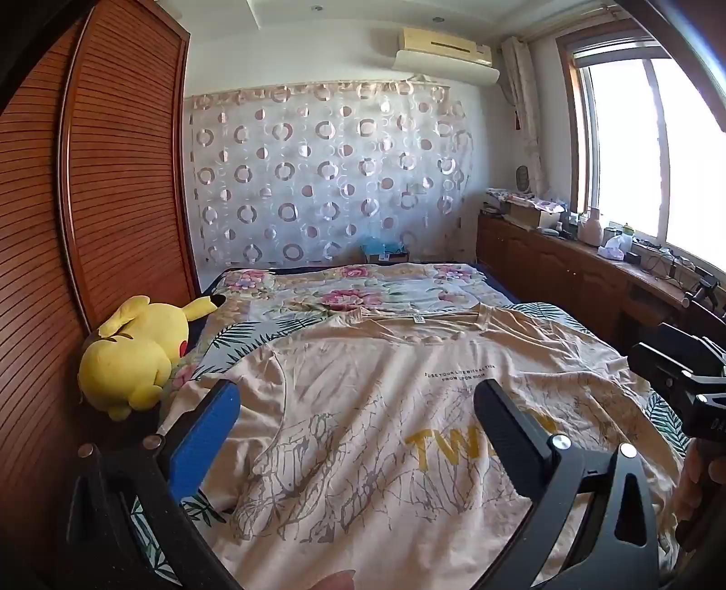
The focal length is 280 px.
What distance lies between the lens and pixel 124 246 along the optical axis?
0.676m

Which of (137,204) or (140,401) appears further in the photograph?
(137,204)

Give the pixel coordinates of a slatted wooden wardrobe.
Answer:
(114,182)

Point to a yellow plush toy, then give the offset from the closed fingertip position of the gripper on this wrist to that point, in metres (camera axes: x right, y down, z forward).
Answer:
(136, 350), offset (-0.501, 0.069, 0.360)

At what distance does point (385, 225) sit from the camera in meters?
2.141

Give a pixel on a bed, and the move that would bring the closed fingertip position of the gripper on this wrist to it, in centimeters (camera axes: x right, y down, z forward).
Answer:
(458,284), offset (52.1, -13.8, 122.6)

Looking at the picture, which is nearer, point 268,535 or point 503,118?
point 268,535

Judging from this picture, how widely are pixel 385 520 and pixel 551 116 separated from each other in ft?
8.319

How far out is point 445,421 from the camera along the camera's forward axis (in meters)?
0.267

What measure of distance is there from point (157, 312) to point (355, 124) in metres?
1.882

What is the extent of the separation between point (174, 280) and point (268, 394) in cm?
102.2

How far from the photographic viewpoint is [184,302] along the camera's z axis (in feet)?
3.691

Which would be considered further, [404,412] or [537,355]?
[537,355]

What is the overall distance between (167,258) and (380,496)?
118.4 centimetres

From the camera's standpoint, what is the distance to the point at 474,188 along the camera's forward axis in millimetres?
2069

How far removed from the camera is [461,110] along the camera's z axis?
178.0 centimetres

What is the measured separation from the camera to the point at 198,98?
4.966 ft

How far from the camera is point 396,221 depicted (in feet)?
7.005

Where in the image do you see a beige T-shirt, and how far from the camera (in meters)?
(363, 409), 0.283 meters

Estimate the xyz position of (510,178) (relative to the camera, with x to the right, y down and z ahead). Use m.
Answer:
(1.386, -1.134, 2.065)

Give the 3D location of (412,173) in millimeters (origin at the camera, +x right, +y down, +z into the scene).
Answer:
(440, -1020, 1989)
